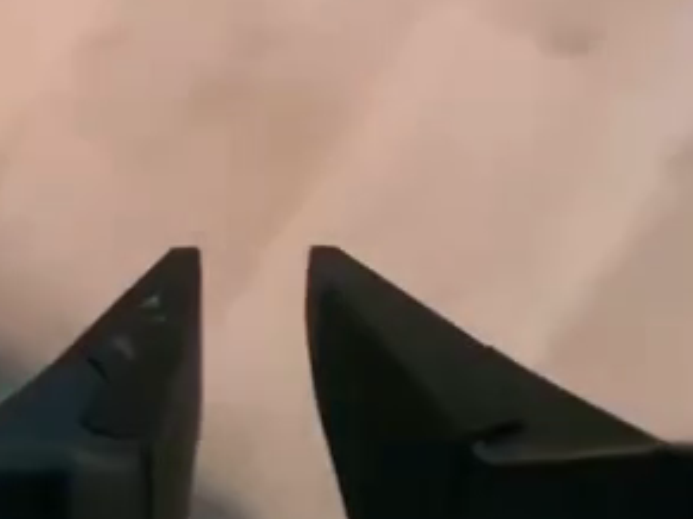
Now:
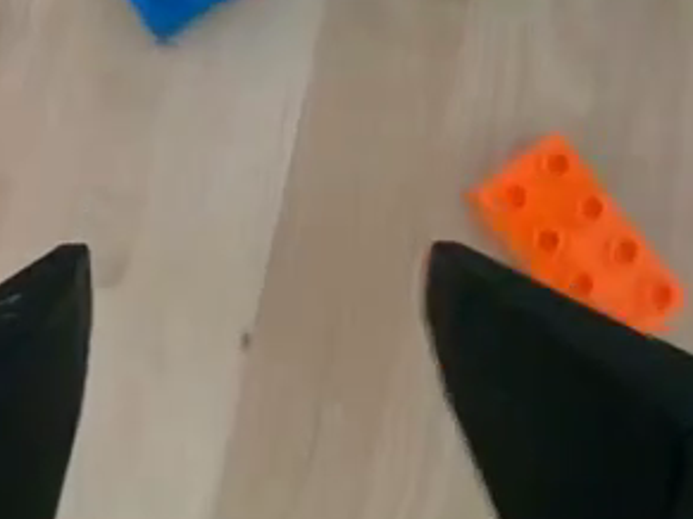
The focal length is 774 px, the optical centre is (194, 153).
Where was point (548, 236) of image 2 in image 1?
out of view
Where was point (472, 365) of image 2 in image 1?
on the gripper
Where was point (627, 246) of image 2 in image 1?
out of view
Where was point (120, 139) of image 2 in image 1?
out of view
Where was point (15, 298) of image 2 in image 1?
on the gripper
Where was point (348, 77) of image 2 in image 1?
out of view
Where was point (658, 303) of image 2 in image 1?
out of view
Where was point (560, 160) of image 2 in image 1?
out of view
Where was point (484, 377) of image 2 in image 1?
on the gripper
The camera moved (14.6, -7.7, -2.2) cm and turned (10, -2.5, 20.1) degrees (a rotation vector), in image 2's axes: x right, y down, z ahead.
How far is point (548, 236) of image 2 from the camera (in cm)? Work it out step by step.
Match in image 1: out of view, so can't triangulate
Estimated depth ≈ 22.9 cm
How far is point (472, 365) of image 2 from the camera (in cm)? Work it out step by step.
Match in image 1: it moves with the camera, so can't triangulate
Estimated depth ≈ 9.2 cm
